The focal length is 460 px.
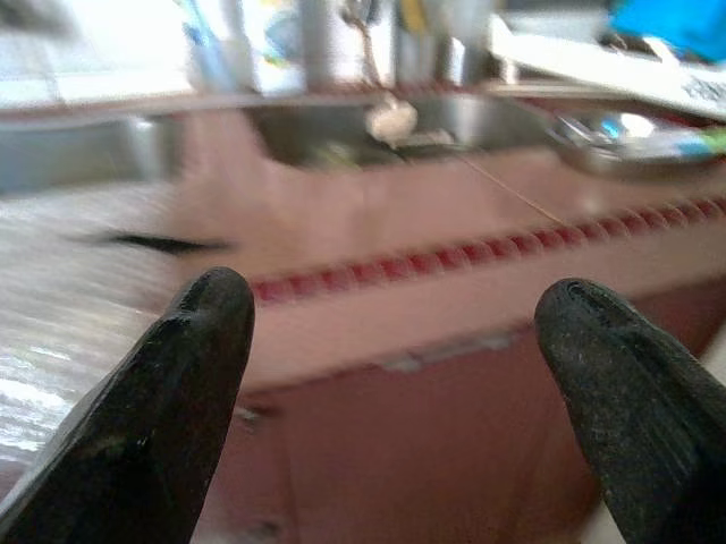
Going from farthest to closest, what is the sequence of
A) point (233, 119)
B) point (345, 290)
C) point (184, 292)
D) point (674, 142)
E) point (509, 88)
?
point (509, 88)
point (233, 119)
point (674, 142)
point (345, 290)
point (184, 292)

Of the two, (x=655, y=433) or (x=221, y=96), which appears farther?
(x=221, y=96)

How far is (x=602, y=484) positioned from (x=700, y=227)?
0.369 m

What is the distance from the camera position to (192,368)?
0.070 meters

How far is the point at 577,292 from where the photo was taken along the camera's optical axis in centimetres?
9.0

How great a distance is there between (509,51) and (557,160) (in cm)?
28.1

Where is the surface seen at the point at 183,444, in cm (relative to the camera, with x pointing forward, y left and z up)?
(6.7, 2.7, -2.5)

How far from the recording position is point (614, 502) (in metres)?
0.075

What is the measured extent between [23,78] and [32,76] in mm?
12

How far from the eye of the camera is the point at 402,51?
68.2 centimetres

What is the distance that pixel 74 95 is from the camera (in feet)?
2.182

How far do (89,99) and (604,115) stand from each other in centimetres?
69.3

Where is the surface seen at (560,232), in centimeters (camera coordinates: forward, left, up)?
(34.7, -14.9, 3.0)

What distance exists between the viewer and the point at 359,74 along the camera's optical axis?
0.724 m

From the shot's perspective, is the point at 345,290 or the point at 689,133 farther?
the point at 689,133

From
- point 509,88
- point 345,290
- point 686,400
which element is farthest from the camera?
point 509,88

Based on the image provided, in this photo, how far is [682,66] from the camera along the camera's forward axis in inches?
16.65

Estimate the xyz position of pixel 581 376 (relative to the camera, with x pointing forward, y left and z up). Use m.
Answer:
(0.084, -0.040, -0.019)

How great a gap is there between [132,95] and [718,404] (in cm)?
79.8

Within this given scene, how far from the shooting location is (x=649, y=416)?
2.60 inches

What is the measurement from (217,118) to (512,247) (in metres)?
0.453

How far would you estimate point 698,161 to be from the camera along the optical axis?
1.292ft

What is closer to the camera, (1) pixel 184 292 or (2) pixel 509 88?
(1) pixel 184 292
